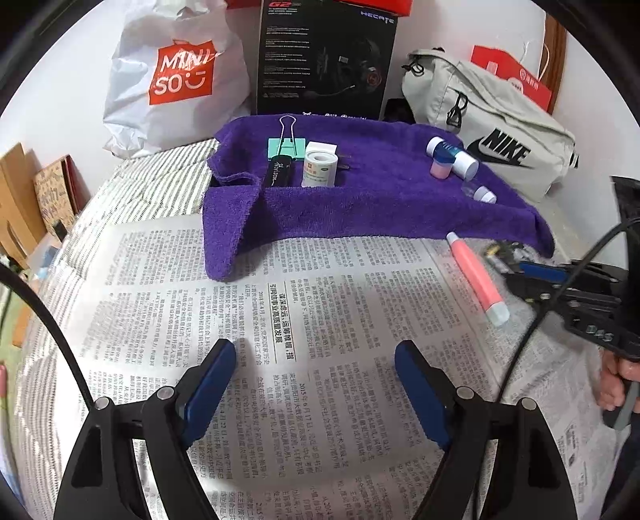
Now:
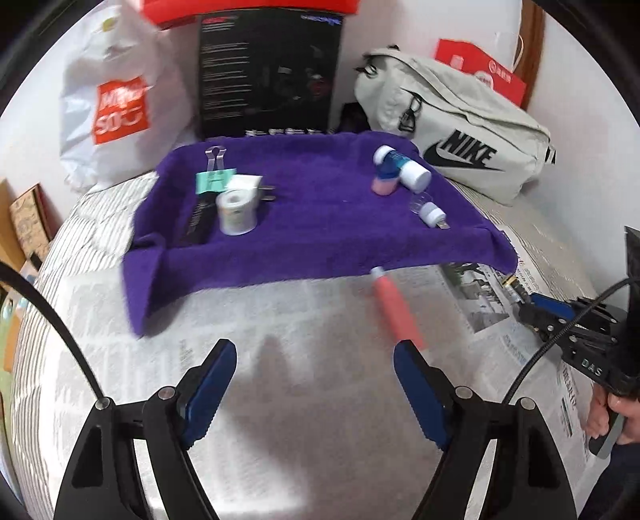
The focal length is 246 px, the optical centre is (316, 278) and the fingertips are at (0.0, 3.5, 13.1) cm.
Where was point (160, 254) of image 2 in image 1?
[257, 189]
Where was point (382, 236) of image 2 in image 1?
[460, 201]
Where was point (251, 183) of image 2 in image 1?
[329, 149]
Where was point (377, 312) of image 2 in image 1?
[458, 270]
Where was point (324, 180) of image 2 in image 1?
[386, 160]
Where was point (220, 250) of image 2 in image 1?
[319, 195]
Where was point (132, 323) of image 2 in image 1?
[208, 265]
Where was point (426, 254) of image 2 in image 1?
[486, 229]
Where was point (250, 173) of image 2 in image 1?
[325, 142]
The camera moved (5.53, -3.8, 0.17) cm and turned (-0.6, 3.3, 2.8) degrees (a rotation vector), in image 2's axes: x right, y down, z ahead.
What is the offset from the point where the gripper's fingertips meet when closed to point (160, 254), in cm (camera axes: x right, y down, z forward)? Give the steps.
In image 1: (257, 189)
Lens distortion: too large to triangulate
Depth ≈ 13.6 cm
Right of the camera ≈ -10.1 cm
Down from the camera ≈ -1.6 cm
From the fingertips = (right, down, depth) − fingertips = (-10.1, -1.6, 13.6) − (0.0, 3.5, 13.1) = (-10.1, -5.1, 0.5) cm
Between the fingers? no
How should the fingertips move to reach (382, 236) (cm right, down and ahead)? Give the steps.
In image 1: (460, 201)
Lens distortion: too large to triangulate
Depth ≈ 17.2 cm
Right of the camera ≈ 4.8 cm
Down from the camera ≈ -3.0 cm
From the fingertips = (right, down, depth) − fingertips = (4.8, -3.0, 17.2) − (0.0, 3.5, 13.1) = (4.8, -6.5, 4.1) cm
Between the fingers? no
